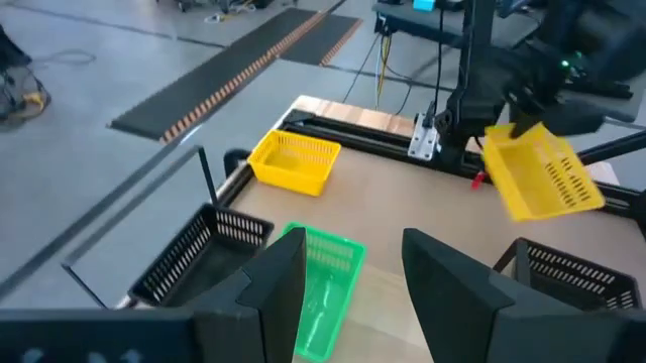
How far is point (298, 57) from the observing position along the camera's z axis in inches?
120.08

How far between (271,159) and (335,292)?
329mm

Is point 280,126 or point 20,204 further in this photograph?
point 20,204

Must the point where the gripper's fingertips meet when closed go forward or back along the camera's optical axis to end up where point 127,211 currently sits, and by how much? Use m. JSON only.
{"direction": "forward", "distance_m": 0.244}

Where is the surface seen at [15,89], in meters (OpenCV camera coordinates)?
(-2.380, -0.734, 2.486)

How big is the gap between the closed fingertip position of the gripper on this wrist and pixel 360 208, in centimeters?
49.7

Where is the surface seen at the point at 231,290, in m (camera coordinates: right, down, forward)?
(-0.019, 0.021, 0.064)

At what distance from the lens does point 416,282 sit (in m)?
0.09

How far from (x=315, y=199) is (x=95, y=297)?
364mm

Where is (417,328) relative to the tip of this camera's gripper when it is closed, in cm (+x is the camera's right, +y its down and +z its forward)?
(10.5, 16.2, 30.1)

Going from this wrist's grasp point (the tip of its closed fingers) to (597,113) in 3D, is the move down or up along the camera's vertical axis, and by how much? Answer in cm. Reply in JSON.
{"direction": "up", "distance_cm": 10.3}

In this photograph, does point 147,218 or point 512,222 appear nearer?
point 512,222

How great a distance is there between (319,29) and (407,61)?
3.732 ft

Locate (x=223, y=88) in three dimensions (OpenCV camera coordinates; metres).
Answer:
(-0.817, -0.772, 2.604)

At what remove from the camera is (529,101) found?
1.403 ft

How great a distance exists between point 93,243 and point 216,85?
2.57 meters

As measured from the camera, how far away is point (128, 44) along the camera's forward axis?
3.15 meters

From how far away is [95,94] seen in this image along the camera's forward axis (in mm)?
2502

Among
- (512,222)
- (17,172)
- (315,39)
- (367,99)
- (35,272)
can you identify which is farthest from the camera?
(315,39)

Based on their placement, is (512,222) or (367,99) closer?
(512,222)

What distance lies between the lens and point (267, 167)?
60.0cm

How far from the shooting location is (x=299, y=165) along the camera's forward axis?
67.5cm

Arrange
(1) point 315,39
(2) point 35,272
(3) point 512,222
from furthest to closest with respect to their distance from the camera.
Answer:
(1) point 315,39 > (2) point 35,272 > (3) point 512,222

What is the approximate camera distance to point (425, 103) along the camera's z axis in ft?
8.19

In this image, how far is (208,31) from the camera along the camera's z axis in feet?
11.36

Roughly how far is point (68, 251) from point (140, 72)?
1.85 metres

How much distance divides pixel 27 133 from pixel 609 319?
9.538ft
